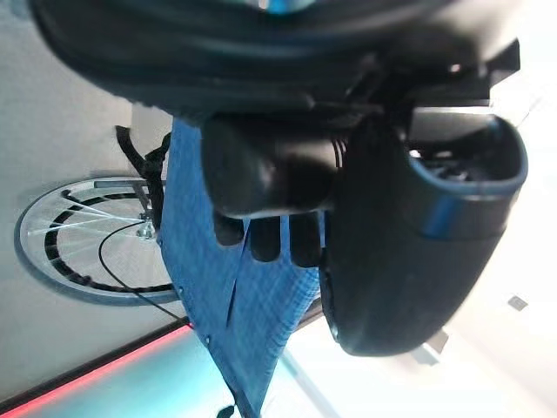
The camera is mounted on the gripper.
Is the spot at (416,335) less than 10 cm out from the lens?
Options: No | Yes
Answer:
Yes
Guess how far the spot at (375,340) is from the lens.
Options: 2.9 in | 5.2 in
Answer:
2.9 in
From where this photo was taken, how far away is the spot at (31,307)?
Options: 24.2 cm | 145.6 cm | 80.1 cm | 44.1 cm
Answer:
80.1 cm
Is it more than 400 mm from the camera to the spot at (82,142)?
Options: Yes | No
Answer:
Yes
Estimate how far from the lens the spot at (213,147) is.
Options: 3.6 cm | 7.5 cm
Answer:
7.5 cm
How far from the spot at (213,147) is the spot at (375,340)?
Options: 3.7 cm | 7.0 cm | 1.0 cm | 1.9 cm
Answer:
7.0 cm
